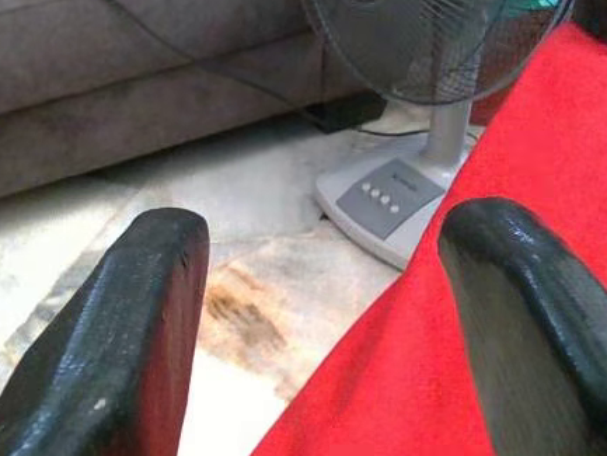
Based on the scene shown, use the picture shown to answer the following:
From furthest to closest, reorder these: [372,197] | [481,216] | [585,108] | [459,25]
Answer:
[372,197], [459,25], [585,108], [481,216]

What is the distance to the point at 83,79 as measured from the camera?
65.0 centimetres

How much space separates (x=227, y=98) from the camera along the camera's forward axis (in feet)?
2.570

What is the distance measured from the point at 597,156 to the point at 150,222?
0.301m

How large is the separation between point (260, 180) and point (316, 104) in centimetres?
15.0

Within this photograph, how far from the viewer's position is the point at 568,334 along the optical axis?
0.065m

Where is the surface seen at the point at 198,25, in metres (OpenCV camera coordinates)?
(-0.127, -0.244, 0.666)

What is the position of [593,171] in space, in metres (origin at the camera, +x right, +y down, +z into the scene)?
(0.162, -0.032, 0.318)

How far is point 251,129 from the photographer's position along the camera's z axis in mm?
959

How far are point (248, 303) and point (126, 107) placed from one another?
298mm

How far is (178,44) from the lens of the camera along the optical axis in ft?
2.199

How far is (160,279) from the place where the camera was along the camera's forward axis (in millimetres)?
71

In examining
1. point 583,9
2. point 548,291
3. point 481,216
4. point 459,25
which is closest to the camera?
point 548,291

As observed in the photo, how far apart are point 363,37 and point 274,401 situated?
388mm

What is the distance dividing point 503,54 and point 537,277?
0.489 m

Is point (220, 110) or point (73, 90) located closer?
point (73, 90)

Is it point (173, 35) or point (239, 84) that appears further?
point (239, 84)

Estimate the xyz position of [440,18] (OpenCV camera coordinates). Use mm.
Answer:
(126, -192, 511)

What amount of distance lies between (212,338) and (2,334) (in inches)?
9.87

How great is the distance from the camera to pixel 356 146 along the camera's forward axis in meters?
0.930

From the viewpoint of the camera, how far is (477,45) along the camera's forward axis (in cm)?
51.8

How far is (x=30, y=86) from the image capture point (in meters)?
0.622

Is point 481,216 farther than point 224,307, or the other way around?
point 224,307
